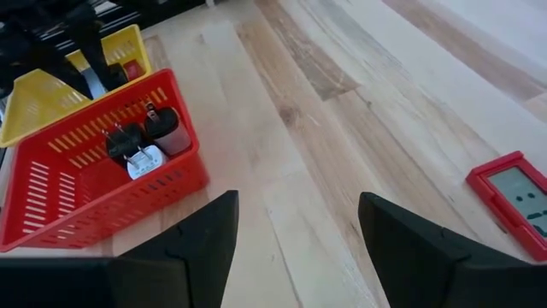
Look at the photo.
Operator: Horizontal alignment with the red timer requires moving which way, left or right? Tell me briefly.
Robot: Right, I think.
Operator: how much further forward from the fingertips to the red timer
(in inches) Tell me briefly.
Robot: About 2.6 inches, forward only.
